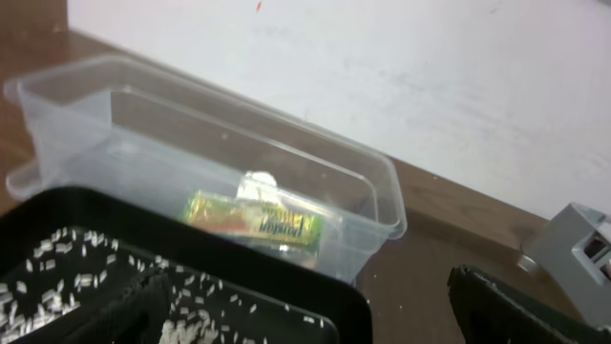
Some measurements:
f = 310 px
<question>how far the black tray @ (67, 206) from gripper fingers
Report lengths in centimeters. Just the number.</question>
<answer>25.1</answer>
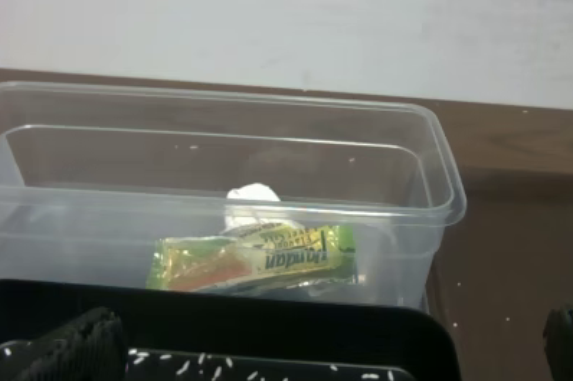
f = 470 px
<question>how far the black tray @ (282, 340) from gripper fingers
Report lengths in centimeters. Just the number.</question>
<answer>18.9</answer>
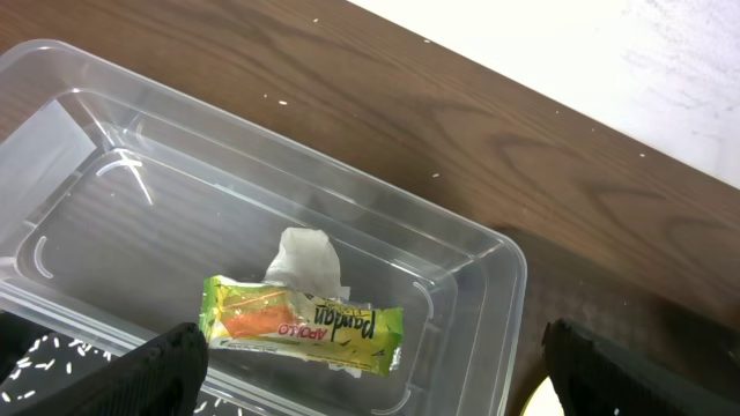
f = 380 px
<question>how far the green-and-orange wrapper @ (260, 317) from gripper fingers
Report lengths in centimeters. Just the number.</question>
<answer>16.7</answer>
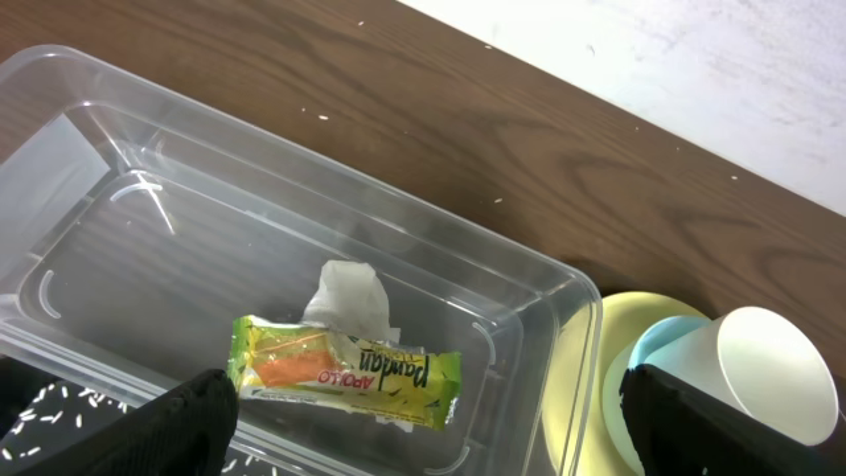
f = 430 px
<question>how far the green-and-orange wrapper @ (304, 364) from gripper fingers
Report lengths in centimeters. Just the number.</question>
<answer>16.6</answer>
